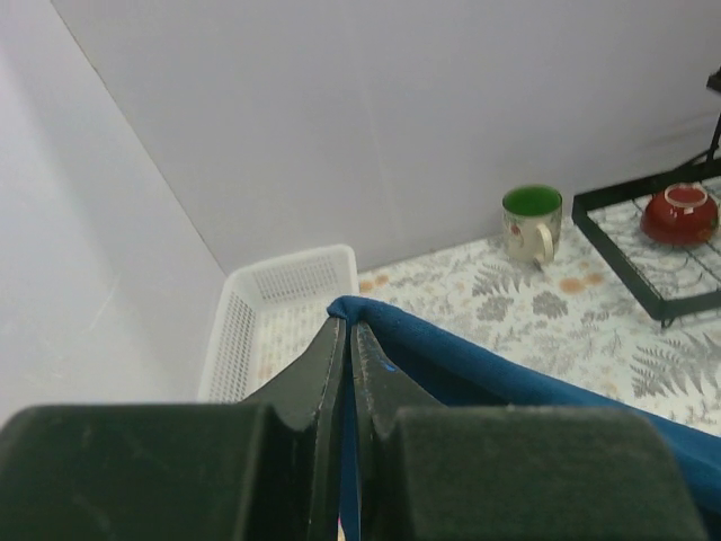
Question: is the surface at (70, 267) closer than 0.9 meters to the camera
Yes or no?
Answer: yes

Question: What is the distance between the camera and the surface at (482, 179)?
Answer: 0.864 meters from the camera.

